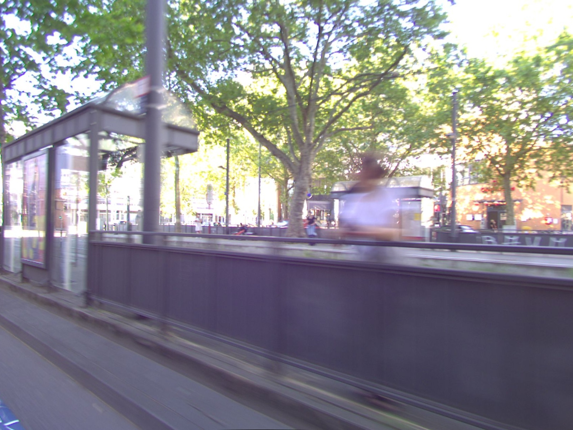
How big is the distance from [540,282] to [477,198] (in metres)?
45.6

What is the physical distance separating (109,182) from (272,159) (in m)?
17.5

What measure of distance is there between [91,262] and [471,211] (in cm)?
5131

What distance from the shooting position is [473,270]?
33.7ft

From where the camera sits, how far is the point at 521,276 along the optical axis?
9.28m

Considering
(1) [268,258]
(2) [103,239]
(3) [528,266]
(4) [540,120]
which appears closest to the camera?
(2) [103,239]

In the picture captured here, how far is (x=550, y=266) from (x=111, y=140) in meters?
11.0

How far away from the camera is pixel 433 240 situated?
73.2 inches

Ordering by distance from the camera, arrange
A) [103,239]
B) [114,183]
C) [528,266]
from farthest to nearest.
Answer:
[114,183], [528,266], [103,239]

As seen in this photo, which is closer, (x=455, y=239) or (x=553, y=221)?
(x=455, y=239)

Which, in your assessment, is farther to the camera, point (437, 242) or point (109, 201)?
point (109, 201)

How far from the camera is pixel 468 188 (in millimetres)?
50740

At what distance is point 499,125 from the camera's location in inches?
967

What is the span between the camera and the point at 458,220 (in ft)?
192

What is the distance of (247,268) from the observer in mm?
10015

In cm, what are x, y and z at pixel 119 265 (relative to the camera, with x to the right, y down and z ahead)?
(-394, 116, 819)

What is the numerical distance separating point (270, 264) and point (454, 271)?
17.2ft

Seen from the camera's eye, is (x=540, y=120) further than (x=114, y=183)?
No

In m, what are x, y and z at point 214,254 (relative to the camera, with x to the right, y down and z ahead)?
(-2.89, 1.51, 14.11)

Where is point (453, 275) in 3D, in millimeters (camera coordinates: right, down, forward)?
(3634, 1290, 8050)

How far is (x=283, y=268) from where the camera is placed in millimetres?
10181

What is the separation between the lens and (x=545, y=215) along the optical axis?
46.4m

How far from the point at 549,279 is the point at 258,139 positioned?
14040mm
